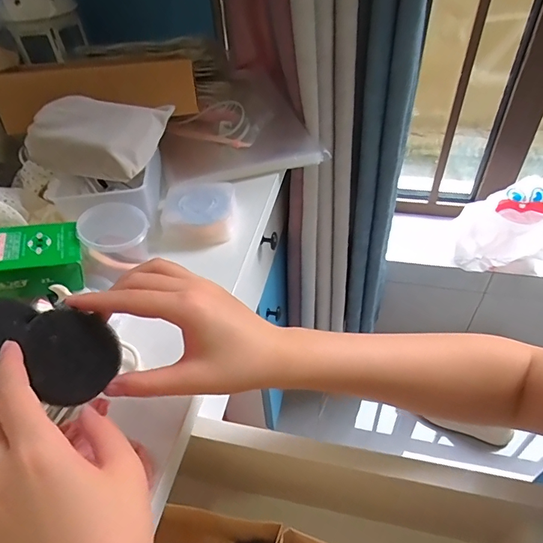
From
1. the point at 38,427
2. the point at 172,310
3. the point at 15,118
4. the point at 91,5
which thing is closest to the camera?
the point at 38,427

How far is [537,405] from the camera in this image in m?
0.31

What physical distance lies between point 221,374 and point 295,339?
60mm

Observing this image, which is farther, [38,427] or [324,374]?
[324,374]

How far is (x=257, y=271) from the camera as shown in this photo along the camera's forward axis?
0.65m

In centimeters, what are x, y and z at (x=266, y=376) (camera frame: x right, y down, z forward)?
(-0.3, 7.0, 28.0)

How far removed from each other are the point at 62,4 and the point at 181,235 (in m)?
0.42

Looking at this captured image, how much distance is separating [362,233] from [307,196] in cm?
16.1

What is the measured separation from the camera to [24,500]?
178 millimetres

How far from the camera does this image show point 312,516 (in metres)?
0.42

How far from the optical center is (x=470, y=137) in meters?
1.88

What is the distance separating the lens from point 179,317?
0.26 meters

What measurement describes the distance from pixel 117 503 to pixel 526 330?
3.720ft

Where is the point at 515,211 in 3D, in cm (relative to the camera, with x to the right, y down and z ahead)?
(55.3, -13.7, 94.7)

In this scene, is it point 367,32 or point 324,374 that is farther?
point 367,32

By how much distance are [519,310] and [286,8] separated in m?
0.90

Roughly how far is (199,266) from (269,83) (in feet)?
1.28

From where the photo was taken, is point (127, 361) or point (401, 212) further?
point (401, 212)

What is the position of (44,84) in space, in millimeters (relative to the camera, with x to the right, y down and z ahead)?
(-253, -208, 466)

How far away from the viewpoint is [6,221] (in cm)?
39.8

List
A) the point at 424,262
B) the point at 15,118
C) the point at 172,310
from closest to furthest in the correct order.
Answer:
the point at 172,310
the point at 15,118
the point at 424,262

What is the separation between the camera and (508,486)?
1.056ft

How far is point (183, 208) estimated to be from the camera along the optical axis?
0.47 meters
